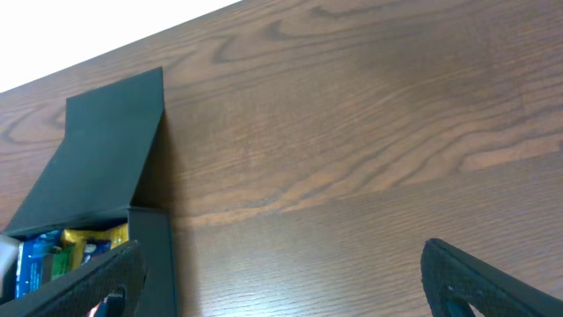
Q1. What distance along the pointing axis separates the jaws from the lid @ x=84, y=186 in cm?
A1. around 26.1 cm

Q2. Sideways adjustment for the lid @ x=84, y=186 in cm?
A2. 26.6 cm left

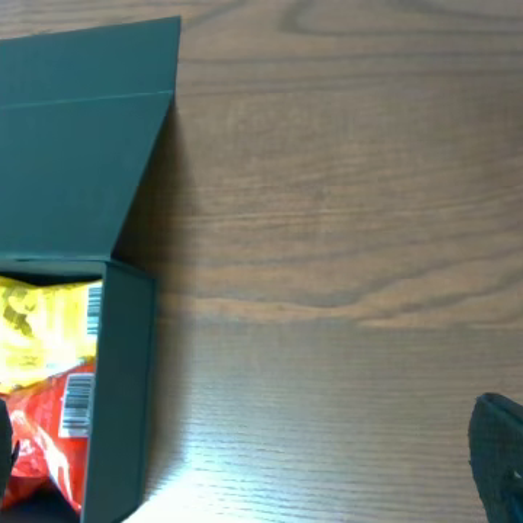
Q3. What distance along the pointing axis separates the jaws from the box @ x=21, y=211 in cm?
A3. around 26.7 cm

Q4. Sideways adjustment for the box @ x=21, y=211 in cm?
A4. 16.3 cm left

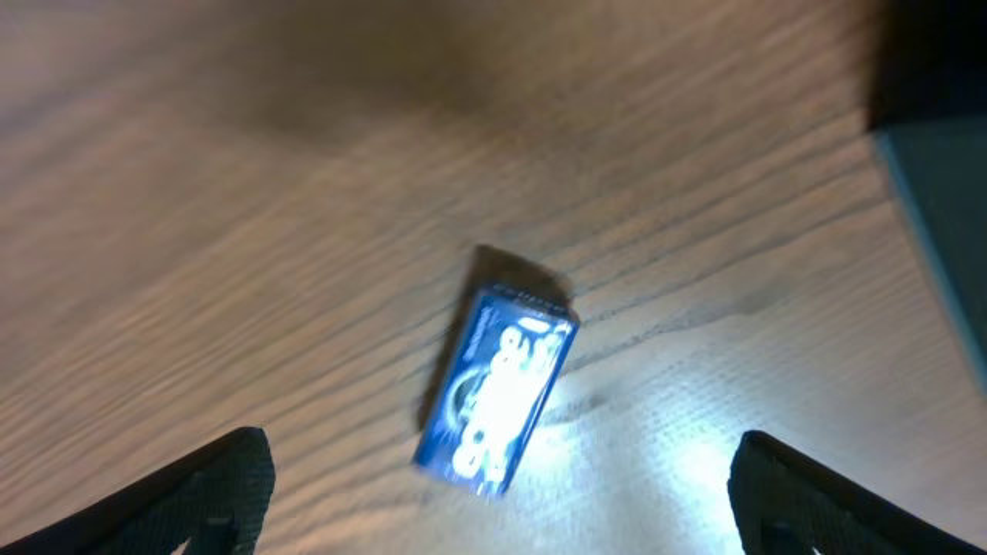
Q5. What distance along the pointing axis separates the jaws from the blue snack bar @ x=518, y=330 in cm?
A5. around 8.4 cm

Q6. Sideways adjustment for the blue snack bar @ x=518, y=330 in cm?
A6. 0.8 cm right

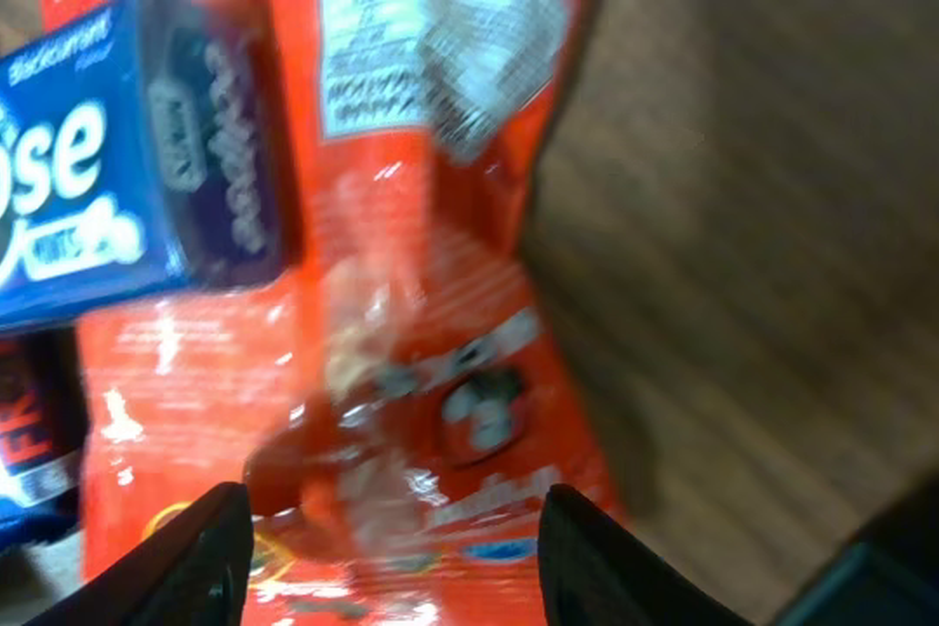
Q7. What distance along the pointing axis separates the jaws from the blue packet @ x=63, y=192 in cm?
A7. around 0.5 cm

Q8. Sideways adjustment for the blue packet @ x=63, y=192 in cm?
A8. 4.4 cm left

